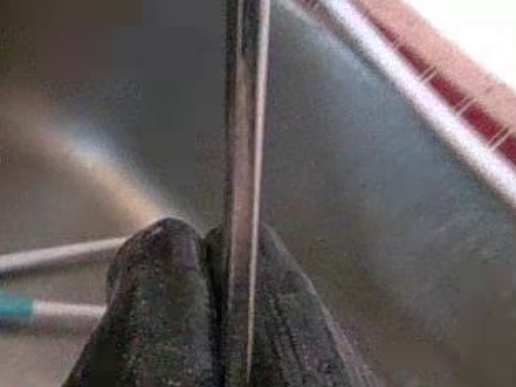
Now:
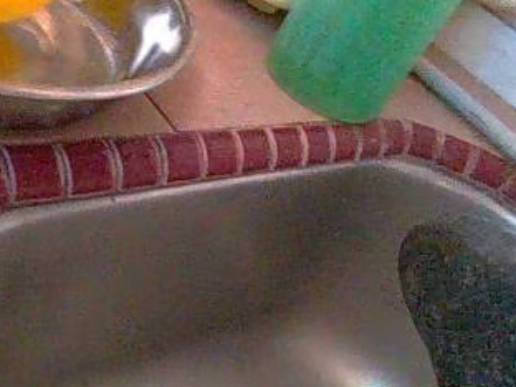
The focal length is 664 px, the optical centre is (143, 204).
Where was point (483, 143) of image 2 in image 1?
out of view
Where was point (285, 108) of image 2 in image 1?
out of view
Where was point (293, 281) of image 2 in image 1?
out of view
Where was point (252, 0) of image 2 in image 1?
out of view
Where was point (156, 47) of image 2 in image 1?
out of view
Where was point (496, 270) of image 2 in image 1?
on the gripper
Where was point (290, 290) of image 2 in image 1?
out of view
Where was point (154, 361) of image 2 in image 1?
out of view
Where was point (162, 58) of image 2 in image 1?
out of view
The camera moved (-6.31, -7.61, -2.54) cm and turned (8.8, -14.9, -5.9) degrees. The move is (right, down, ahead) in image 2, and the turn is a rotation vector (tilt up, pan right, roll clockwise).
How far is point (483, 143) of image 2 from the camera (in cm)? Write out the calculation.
Same point in image 1: out of view, so can't triangulate
Estimated depth ≈ 34.5 cm
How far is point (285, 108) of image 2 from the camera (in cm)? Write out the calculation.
Same point in image 1: out of view, so can't triangulate
Estimated depth ≈ 29.4 cm
